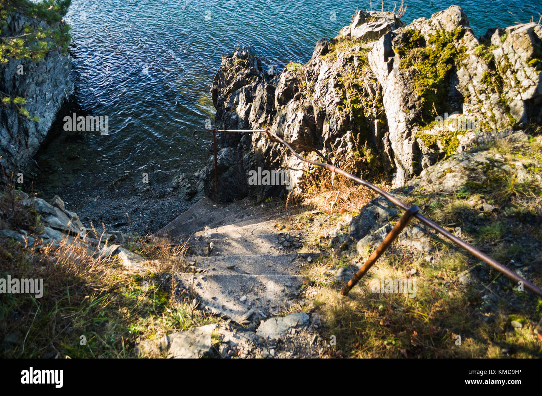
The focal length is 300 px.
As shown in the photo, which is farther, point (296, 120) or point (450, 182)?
point (296, 120)

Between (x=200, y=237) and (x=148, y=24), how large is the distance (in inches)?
1043

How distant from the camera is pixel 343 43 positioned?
37.5 feet

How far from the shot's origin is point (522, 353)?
10.3ft

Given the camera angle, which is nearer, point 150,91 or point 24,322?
point 24,322

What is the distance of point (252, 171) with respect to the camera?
11.1 m

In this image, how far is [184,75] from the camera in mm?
21359

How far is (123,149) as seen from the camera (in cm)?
1623

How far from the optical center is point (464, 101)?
6.86 meters

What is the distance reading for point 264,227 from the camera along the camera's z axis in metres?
8.31

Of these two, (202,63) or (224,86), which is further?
(202,63)

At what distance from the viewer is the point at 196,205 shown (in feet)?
40.3

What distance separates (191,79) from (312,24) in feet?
36.8

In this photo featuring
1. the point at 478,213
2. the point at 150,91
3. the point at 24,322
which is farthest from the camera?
the point at 150,91

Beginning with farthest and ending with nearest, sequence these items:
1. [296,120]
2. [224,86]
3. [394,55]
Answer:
[224,86] > [296,120] > [394,55]

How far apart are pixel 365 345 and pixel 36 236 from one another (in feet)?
19.3

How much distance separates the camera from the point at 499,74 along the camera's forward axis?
6477 millimetres

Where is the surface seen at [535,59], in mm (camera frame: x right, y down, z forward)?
(5345, -2810, 6016)

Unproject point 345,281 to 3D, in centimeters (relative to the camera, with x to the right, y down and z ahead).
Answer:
(121, 137, 486)

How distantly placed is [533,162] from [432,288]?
10.9 feet

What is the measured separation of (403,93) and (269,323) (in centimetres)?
643

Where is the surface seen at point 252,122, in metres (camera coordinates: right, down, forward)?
(-0.75, -3.04, 11.99)

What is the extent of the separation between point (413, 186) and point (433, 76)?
306 centimetres
